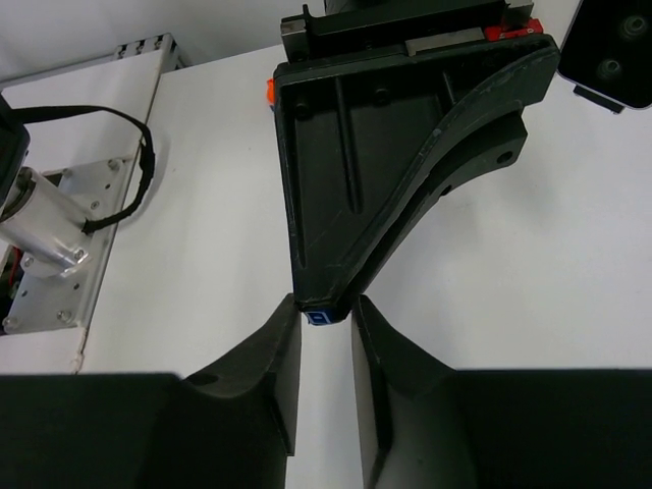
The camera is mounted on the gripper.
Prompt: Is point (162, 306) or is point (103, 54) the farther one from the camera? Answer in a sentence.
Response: It would be point (103, 54).

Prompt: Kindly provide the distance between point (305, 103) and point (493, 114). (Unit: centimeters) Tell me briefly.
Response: Approximately 6.9 centimeters.

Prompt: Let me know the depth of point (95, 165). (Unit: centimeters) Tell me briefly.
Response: 45.2 centimeters.

